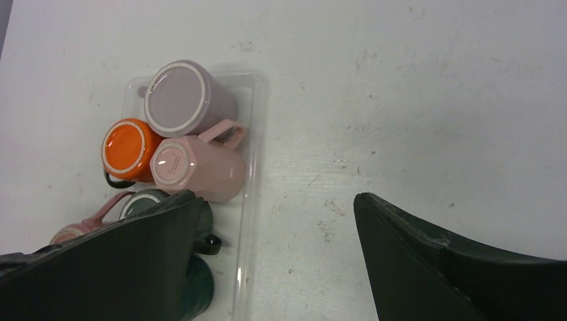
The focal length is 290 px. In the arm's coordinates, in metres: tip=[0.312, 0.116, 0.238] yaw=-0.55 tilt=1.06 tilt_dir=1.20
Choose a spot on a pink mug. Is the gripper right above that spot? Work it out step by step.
Pink mug: pixel (197, 164)
Spot straight below the gripper: (335, 203)
Error right in the picture ≈ -0.133 m
Error up in the picture ≈ 0.041 m
Picture right, in the arm's axes = (cos(yaw), sin(yaw)) = (cos(-0.55), sin(-0.55)) = (0.853, -0.523)
Picture up, in the arm's axes = (-sin(yaw), cos(yaw)) = (0.523, 0.853)
Move = error right × picture right + error up × picture up = -0.133 × (0.853, -0.523) + 0.041 × (0.523, 0.853) = (-0.092, 0.105) m
Goal = tip + move = (0.312, 0.116) + (-0.092, 0.105) = (0.220, 0.221) m
Distance to move = √((-0.092)² + 0.105²) = 0.140 m
Lined up (within 0.02 m)? 0.140 ≥ 0.02, so no
